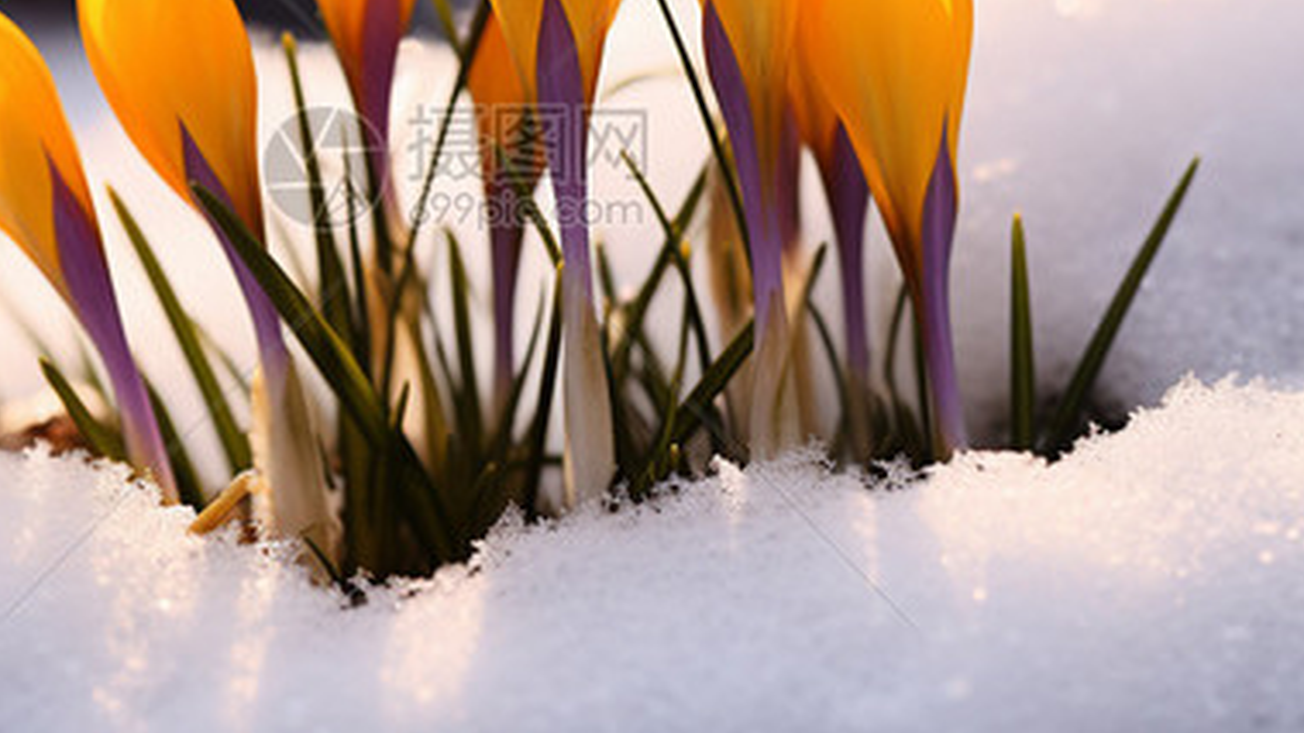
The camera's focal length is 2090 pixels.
Query: So how far away from us is the green leaf at 338,376 in this picture? No need to be exact.
Result: 26 centimetres
Query: Given 19 centimetres, is the spot at pixel 1054,290 nearer the camera than that? Return a boolean.
Result: False
Query: The spot at pixel 1226,438 — depth? No need to be exact.
Result: 25 centimetres
